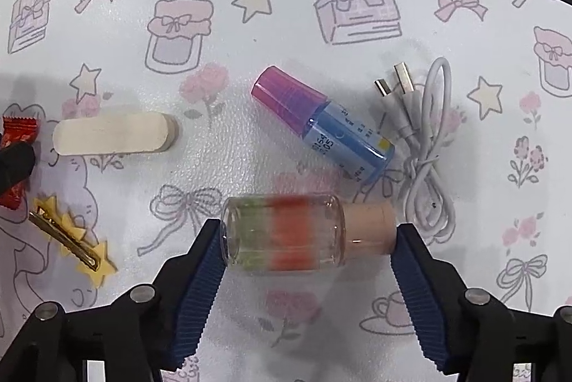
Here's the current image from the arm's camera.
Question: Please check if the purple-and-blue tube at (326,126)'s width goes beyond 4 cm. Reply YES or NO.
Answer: NO

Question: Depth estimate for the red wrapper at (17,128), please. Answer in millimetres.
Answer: about 128 mm

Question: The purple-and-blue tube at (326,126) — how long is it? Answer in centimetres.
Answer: about 5.6 cm

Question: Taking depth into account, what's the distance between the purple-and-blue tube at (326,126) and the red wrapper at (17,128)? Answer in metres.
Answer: about 0.154 m

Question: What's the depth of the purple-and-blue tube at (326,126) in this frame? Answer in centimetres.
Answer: about 11.9 cm

